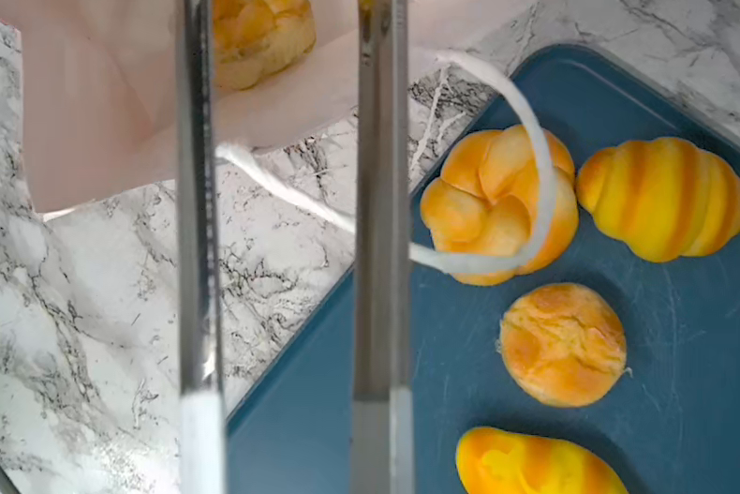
Of the left or right border of the picture, which does the round bun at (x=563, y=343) sit nearer to?
1. left
2. right
=> 2
To get the round bun out of the picture by the longest sideways route, do I slide it left or right?
1. right
2. left
=> 2
